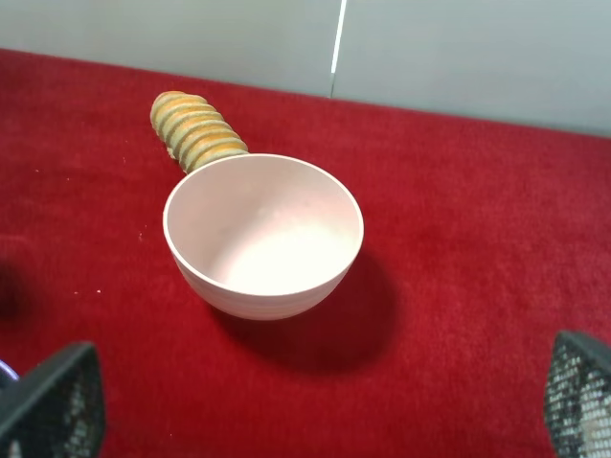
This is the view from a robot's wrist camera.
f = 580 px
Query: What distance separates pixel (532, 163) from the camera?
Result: 63.7 cm
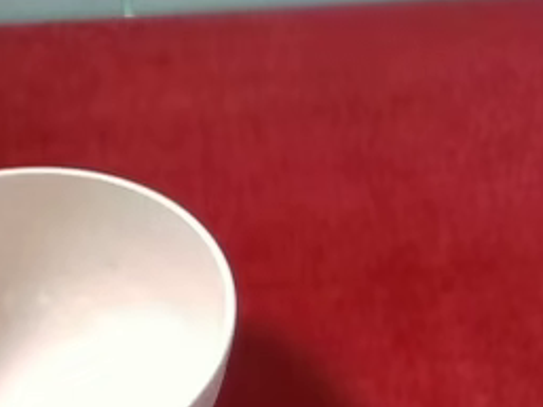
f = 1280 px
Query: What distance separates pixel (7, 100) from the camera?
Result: 63.4 cm
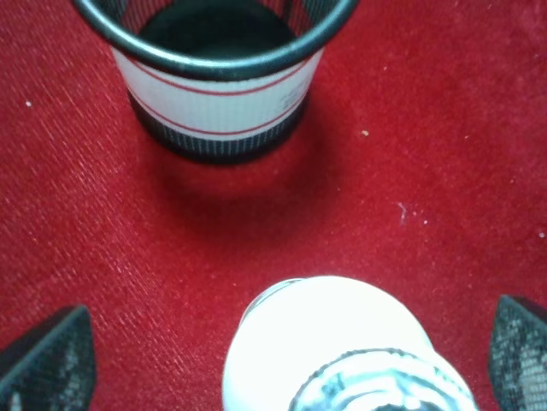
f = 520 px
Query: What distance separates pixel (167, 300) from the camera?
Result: 21.8 cm
